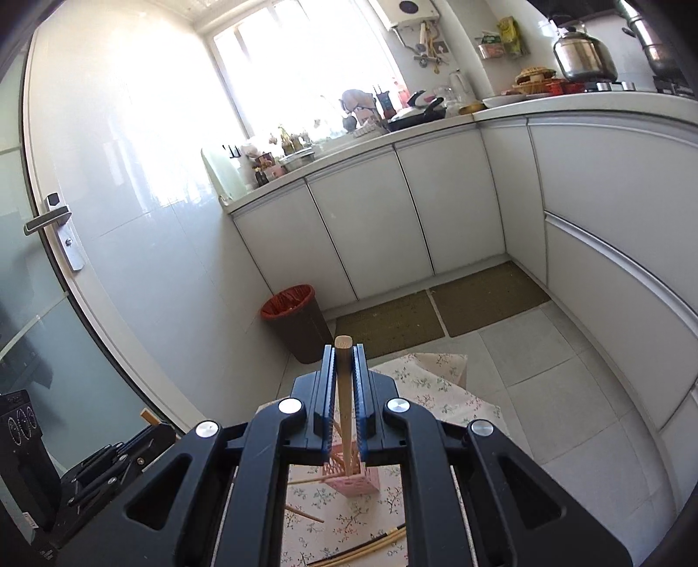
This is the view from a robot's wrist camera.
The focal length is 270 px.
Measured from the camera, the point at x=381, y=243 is 47.5 inches away.
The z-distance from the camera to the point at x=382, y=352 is 43.1 inches.
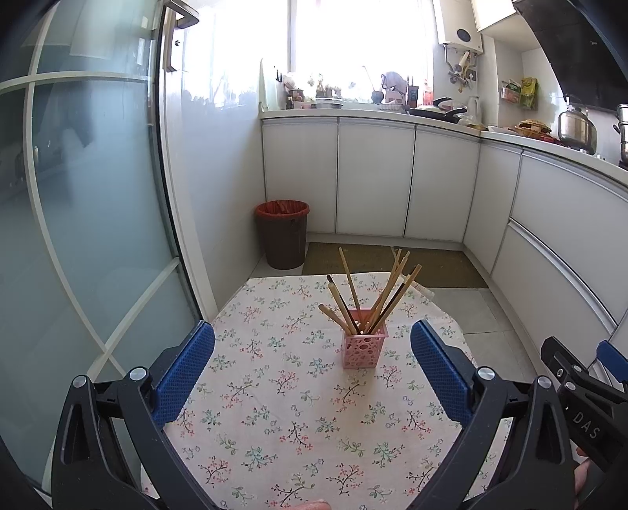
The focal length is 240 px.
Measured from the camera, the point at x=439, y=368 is 3.1 inches away.
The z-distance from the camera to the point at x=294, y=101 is 57.7 inches.
